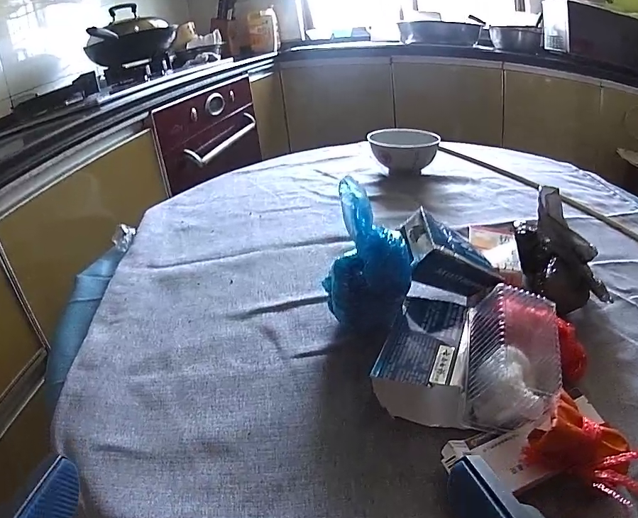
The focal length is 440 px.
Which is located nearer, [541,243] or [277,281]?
[541,243]

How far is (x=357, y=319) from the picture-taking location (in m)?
0.32

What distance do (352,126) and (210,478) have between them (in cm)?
157.1

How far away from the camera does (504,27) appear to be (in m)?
1.61

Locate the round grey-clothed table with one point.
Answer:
(233, 457)

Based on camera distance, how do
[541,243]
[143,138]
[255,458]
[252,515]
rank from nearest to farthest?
1. [252,515]
2. [255,458]
3. [541,243]
4. [143,138]

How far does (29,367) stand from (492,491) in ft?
1.89

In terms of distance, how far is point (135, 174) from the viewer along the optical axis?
0.72 metres

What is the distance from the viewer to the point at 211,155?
0.96 metres

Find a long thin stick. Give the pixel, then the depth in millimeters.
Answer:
[581,206], 557 millimeters

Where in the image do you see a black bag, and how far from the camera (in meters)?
(556,255), 0.340 meters

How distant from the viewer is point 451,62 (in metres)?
1.47

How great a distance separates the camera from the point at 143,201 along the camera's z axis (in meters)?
0.75

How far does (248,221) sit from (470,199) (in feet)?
1.01

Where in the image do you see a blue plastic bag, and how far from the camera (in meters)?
(365,269), 0.292 meters

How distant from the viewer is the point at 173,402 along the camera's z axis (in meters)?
0.29

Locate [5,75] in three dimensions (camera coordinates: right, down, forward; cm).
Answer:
(-85.3, -57.8, 93.2)

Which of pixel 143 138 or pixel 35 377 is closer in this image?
pixel 35 377

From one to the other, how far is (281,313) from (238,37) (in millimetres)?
1963

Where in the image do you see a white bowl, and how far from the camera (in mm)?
(402,150), 634 mm

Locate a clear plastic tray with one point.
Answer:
[510, 343]

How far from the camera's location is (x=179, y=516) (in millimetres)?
210

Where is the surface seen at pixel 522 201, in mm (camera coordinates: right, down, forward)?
(292, -90, 576)
